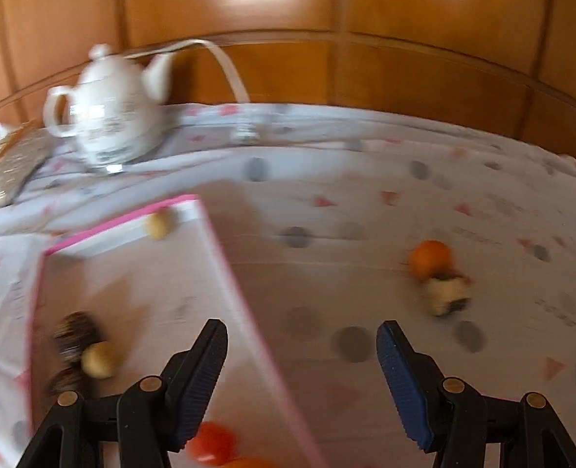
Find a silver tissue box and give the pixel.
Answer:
(5,168)

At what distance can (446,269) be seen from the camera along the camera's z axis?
0.760 ft

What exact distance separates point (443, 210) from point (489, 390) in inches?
8.80

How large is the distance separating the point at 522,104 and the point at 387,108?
0.942 feet

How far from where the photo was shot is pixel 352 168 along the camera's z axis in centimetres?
37.2

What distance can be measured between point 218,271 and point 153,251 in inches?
2.98

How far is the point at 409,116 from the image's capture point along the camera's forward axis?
0.47 m

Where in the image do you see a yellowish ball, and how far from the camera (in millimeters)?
(100,359), 170 millimeters

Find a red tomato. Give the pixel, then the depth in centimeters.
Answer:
(212, 442), 13.6 centimeters

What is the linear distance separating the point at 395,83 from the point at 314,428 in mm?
498

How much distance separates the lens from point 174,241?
0.922ft

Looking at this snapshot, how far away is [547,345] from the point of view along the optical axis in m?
0.19

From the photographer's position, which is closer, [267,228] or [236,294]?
[236,294]

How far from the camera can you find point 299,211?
0.32 meters

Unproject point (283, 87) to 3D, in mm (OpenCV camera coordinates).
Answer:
(-9, -248, 468)

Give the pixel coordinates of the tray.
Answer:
(225, 266)

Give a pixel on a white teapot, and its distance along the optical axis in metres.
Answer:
(115, 120), 0.351 metres

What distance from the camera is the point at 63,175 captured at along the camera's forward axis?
1.337ft

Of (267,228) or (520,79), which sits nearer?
(267,228)

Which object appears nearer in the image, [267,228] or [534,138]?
[267,228]

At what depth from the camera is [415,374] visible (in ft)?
0.24

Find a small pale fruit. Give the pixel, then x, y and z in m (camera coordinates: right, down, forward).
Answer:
(158,225), at (-0.125, -0.009, 0.272)

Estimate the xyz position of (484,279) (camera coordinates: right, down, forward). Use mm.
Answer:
(195, 44, 251)
